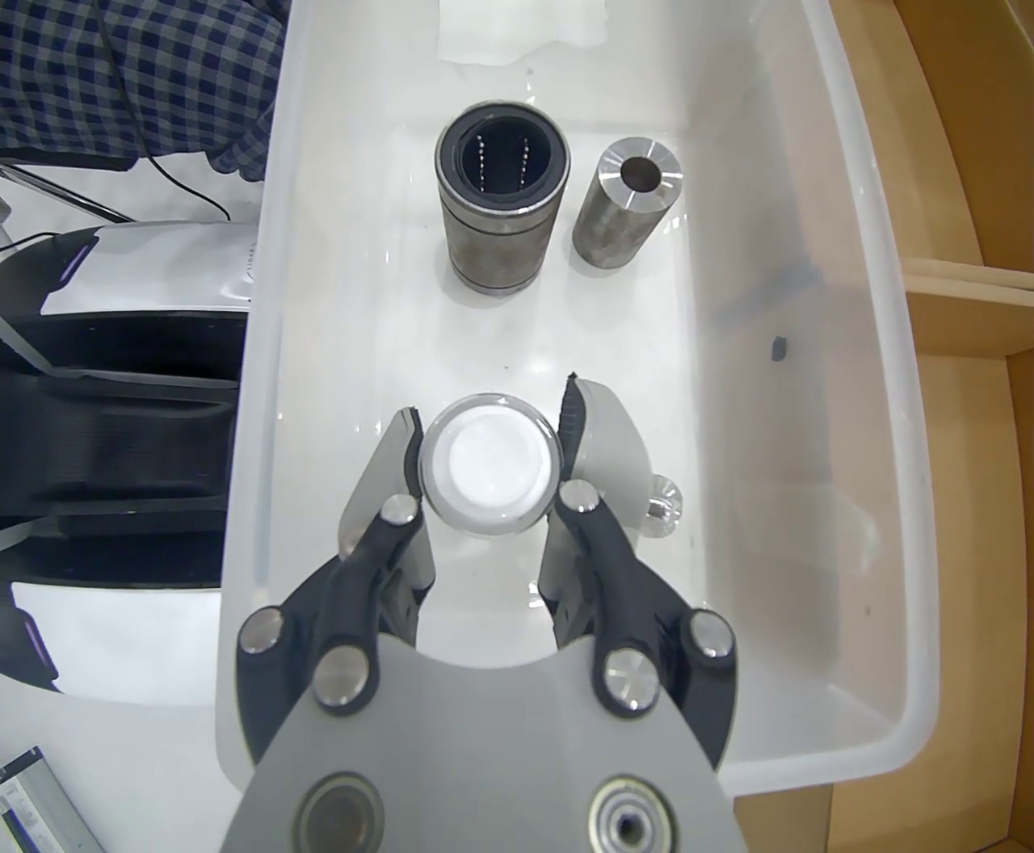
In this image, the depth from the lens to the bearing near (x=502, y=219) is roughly 14.3 cm.
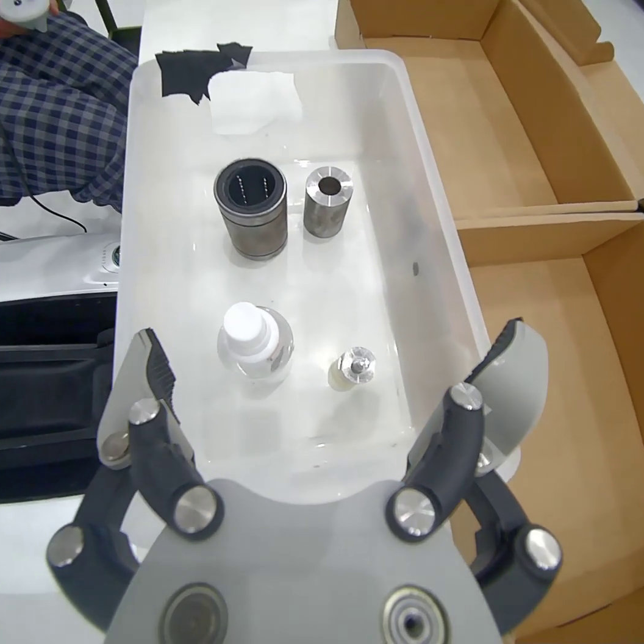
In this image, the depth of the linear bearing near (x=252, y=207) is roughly 20.1 cm.
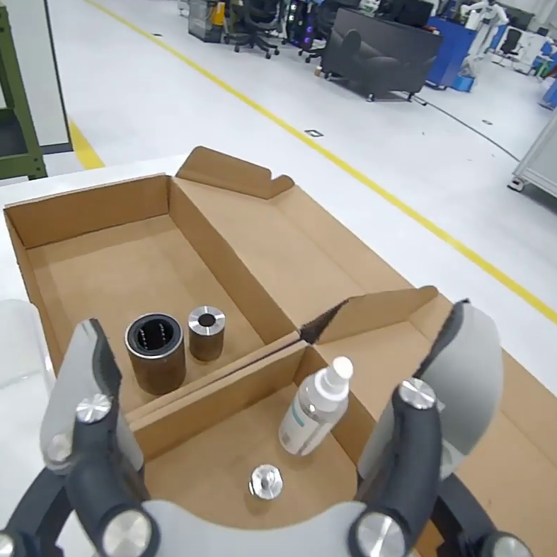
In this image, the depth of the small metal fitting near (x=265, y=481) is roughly 28.8 cm.
